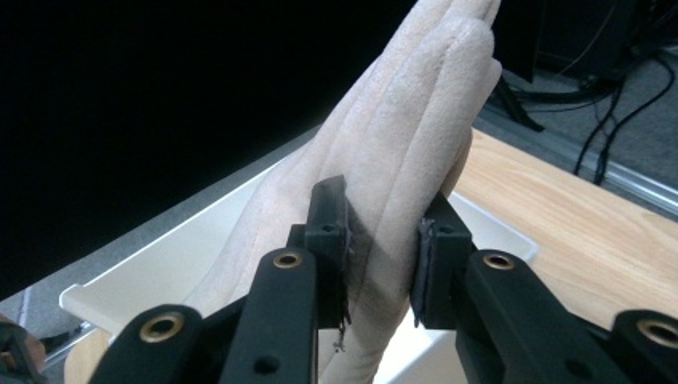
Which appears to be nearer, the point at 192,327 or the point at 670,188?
the point at 192,327

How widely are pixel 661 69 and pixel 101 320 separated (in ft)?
6.288

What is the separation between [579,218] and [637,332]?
374 mm

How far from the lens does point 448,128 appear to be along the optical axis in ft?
0.267

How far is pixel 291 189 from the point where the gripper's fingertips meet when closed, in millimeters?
26

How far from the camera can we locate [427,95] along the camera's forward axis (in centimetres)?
8.1

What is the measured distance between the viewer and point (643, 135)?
46.34 inches

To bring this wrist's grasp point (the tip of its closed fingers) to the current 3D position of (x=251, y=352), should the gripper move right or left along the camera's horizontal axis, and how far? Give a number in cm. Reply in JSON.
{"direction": "left", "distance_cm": 2.1}

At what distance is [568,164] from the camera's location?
1.173 meters

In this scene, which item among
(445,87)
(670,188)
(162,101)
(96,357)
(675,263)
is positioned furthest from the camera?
(670,188)

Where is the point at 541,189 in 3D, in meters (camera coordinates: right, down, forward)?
(0.238, -0.004, 0.403)

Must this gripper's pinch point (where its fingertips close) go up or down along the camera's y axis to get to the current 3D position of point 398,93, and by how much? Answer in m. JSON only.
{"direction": "up", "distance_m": 0.032}

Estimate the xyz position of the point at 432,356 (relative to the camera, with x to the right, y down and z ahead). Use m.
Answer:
(0.053, 0.090, 0.191)

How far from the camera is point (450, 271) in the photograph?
0.255ft

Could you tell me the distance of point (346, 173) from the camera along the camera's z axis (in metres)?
0.096

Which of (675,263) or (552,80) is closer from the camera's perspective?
(675,263)

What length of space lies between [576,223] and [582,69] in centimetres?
126.7

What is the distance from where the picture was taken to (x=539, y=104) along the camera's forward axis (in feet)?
4.566

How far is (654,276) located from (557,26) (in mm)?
1244

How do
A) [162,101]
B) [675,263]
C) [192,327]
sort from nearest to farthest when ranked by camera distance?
[192,327], [675,263], [162,101]

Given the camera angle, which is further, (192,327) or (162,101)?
(162,101)

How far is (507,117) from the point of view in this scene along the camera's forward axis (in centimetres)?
138.4

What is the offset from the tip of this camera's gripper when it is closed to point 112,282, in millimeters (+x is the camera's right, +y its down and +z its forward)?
(-200, 68, 180)

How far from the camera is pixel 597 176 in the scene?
1.109 m

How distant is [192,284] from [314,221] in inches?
12.06

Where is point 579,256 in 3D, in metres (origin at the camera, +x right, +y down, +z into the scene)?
(0.238, 0.063, 0.339)

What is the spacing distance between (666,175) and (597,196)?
99.7 cm
